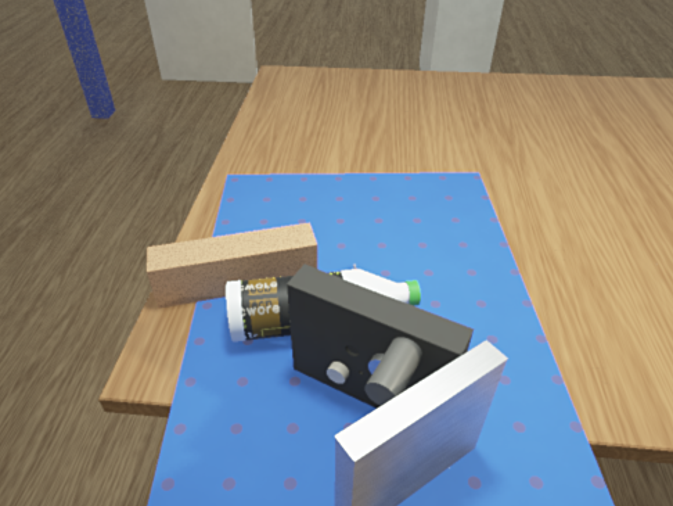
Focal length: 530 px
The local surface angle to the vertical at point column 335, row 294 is 89 deg.
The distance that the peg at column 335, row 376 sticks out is 1.0 centimeters.
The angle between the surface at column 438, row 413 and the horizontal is 89 deg.
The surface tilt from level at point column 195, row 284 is 90 deg.
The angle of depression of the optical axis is 41 deg.
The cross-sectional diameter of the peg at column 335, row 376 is 2.0 centimeters.
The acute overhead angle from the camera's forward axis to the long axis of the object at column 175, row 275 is 75 deg.
